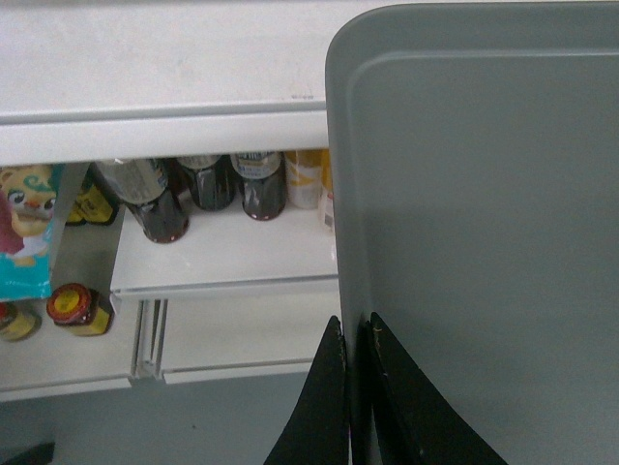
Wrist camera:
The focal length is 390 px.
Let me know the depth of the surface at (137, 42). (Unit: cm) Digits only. 33.0
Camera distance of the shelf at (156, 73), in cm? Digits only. 30.9
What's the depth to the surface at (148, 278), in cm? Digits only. 55.1
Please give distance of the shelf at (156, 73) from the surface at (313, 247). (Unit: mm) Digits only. 328
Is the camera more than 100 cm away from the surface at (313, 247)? no
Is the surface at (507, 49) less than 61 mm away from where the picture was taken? no
